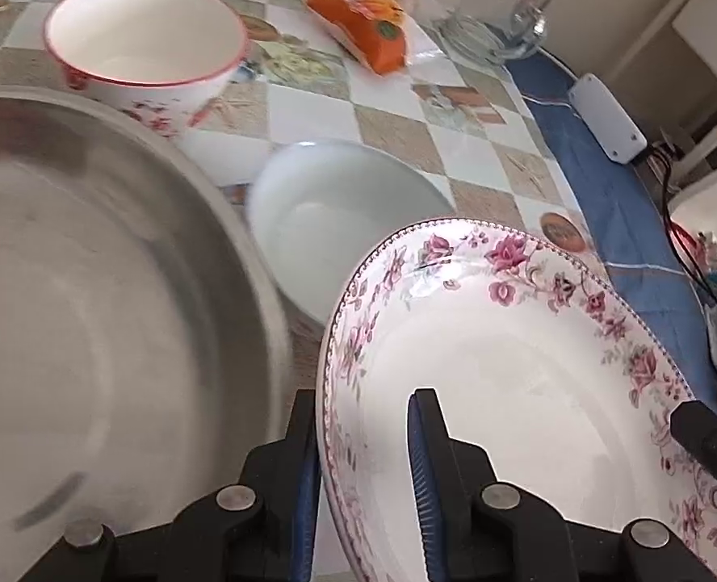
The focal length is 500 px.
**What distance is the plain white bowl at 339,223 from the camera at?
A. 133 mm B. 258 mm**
B

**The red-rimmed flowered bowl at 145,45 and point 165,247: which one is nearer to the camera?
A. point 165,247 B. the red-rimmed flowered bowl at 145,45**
A

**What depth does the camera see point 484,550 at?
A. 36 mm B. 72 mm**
B

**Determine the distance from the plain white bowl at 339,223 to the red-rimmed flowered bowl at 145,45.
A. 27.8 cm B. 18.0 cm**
B

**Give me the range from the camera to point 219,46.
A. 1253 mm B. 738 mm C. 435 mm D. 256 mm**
D

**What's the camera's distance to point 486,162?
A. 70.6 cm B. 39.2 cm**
B

